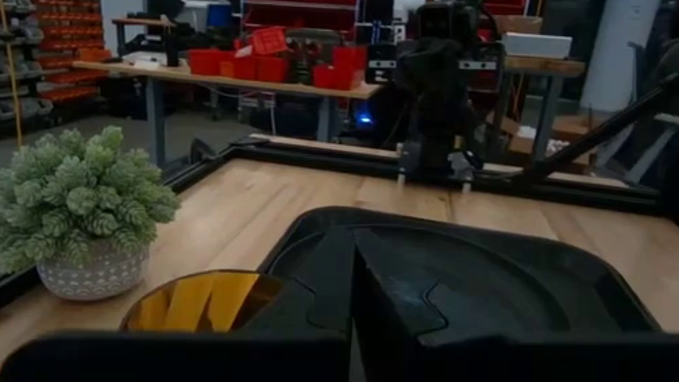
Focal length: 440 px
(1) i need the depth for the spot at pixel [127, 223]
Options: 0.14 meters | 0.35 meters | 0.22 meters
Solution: 0.35 meters
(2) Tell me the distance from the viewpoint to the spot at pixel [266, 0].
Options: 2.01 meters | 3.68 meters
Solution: 3.68 meters
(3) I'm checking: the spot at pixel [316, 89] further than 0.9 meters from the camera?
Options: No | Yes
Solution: Yes
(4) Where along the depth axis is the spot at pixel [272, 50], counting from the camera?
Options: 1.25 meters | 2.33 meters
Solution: 2.33 meters
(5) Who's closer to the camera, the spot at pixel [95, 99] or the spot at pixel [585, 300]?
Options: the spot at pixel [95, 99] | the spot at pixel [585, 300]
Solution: the spot at pixel [585, 300]
